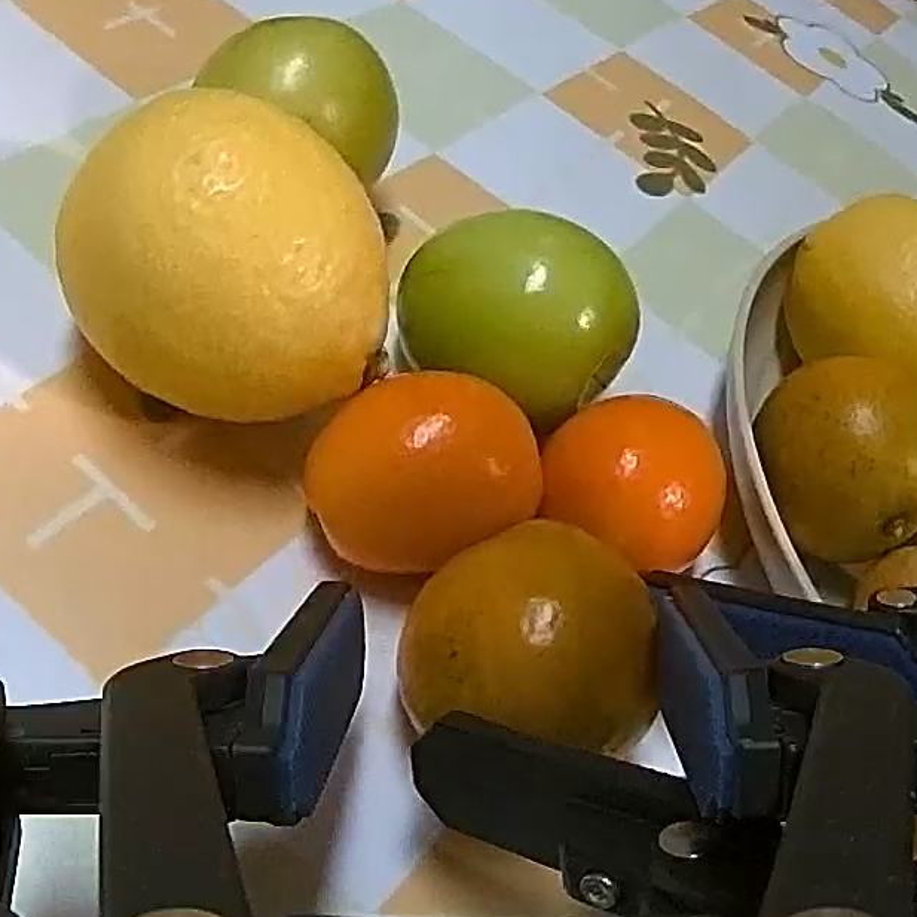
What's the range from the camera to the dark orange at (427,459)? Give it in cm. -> Somewhere near 18.3cm.
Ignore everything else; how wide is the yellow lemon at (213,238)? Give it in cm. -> 5.8cm, roughly.
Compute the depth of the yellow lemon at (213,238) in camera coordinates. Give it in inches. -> About 7.0in.
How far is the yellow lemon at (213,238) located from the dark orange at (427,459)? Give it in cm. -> Just about 5.1cm.
